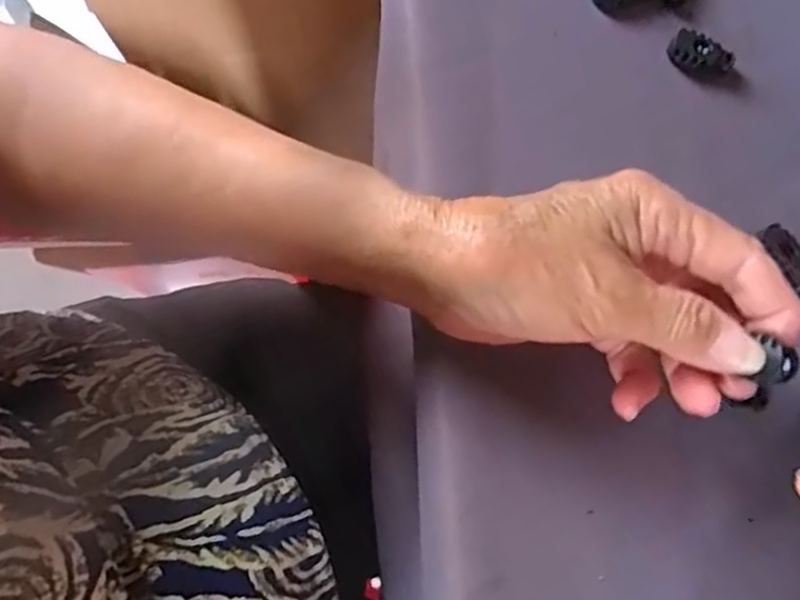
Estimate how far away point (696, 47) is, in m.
0.30
